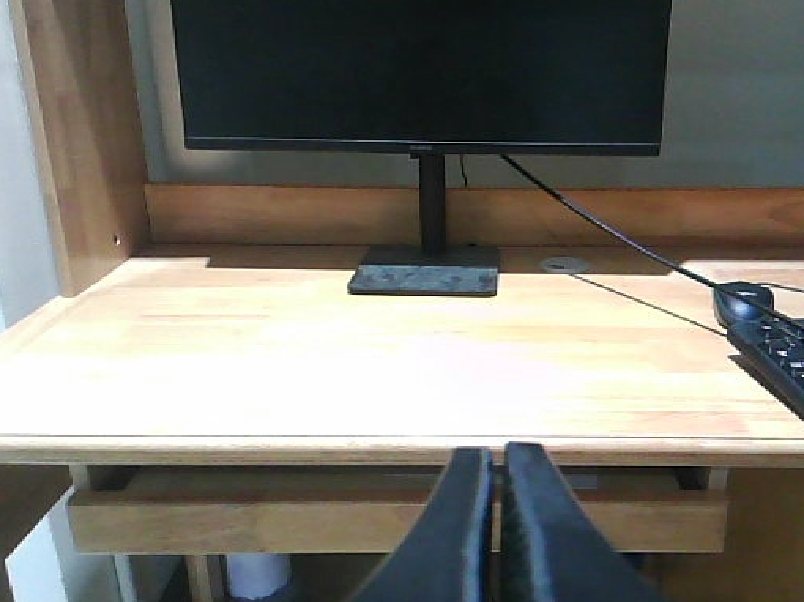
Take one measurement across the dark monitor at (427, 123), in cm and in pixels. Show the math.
Physical size ≈ 54.1 cm
Endpoints: (183, 123), (662, 123)
Size in the image = 662 - 183 = 479 px
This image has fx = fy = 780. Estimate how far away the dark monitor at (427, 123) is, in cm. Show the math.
Distance from the camera = focal length * physical size / size in the image = 780 * 54.1 / 479 = 88.1 cm
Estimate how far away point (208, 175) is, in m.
1.07
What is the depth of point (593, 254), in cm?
107.6
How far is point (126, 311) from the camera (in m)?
0.80
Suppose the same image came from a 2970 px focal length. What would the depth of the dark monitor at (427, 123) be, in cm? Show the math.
Distance from the camera = focal length * physical size / size in the image = 2970 * 54.1 / 479 = 335.4 cm
